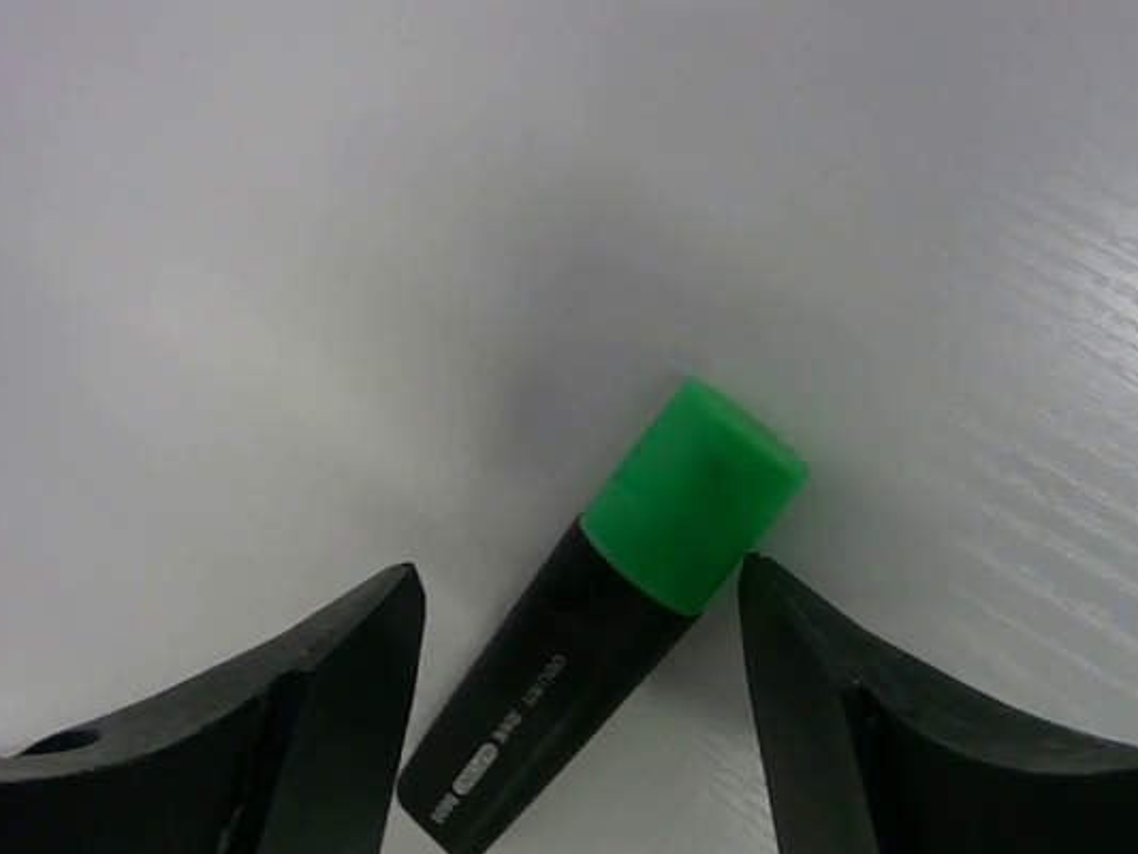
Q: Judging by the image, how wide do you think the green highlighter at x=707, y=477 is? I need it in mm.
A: ~26 millimetres
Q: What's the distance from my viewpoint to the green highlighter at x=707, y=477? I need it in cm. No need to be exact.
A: ~13 centimetres
